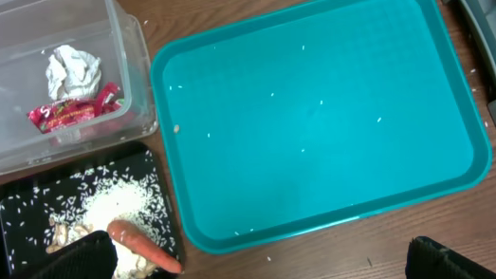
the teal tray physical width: 0.41 m
